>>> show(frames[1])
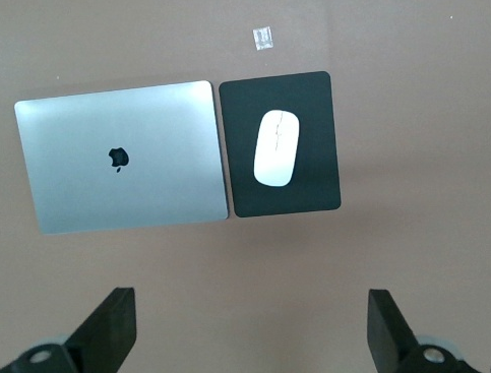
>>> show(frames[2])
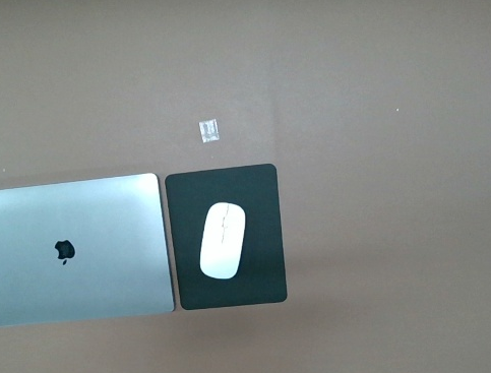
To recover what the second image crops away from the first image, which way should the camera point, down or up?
down
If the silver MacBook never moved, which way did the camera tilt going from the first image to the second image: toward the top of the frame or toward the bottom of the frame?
toward the top of the frame
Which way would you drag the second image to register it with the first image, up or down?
up
